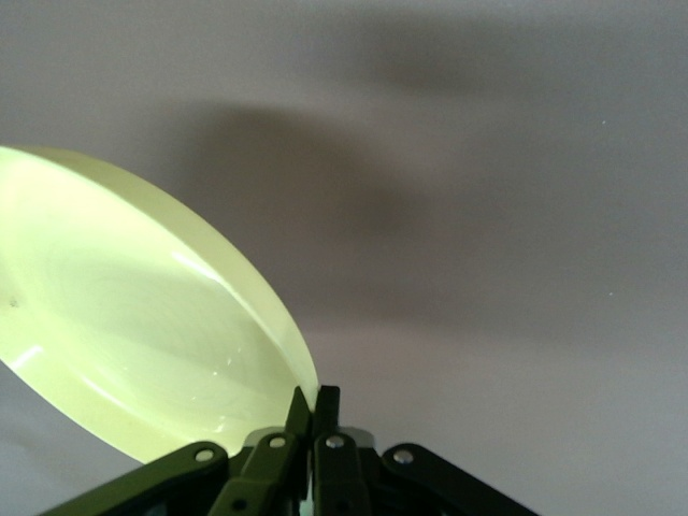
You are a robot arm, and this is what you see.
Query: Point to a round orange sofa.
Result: No round orange sofa in view, so I can't say.
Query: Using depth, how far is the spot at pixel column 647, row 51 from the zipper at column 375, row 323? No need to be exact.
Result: No zipper in view, so I can't say.
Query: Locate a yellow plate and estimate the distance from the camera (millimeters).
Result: column 129, row 323, 180mm
